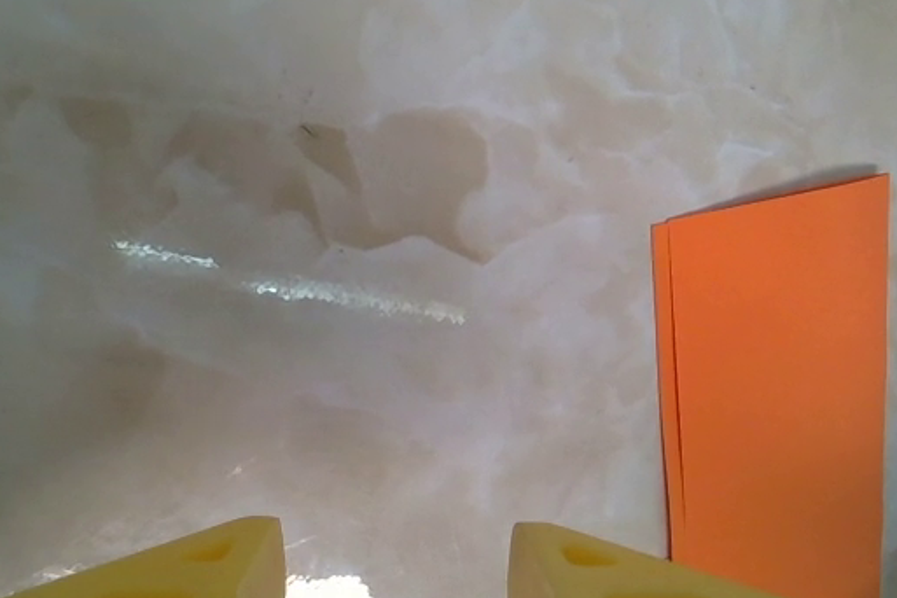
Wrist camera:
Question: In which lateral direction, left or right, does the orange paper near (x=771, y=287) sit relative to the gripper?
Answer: right

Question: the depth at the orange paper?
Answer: about 18.6 centimetres

